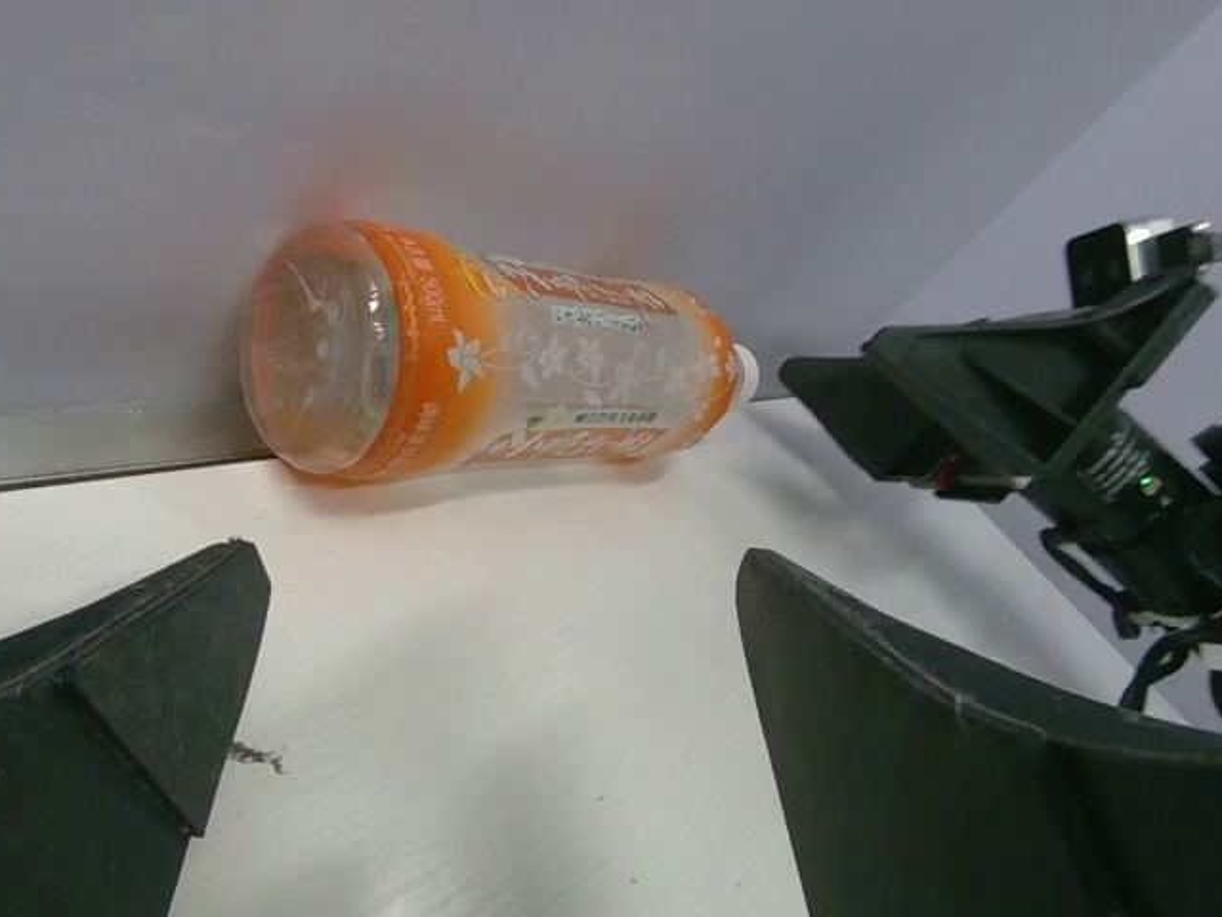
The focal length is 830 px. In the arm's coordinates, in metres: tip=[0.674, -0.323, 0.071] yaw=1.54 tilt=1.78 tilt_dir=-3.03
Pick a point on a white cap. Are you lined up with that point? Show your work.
White cap: pixel (745, 392)
Where the gripper would land, going straight down: (357, 723)
Gap right in the image: about 0.125 m
Gap up in the image: about 0.195 m
Image right, in the arm's axes = (cos(yaw), sin(yaw)) = (cos(1.54), sin(1.54)) = (0.031, 1.000)
Image up, in the arm's axes = (-sin(yaw), cos(yaw)) = (-1.000, 0.031)
Move = gap right * image right + gap up * image up = 0.125 * (0.031, 1.000) + 0.195 * (-1.000, 0.031) = (-0.191, 0.131) m
New position = tip + move = (0.674, -0.323) + (-0.191, 0.131) = (0.483, -0.192) m
Distance to move = sqrt((-0.191)^2 + 0.131^2) = 0.232 m
Lined up (within 0.02 m)? 0.232 >= 0.02, so no
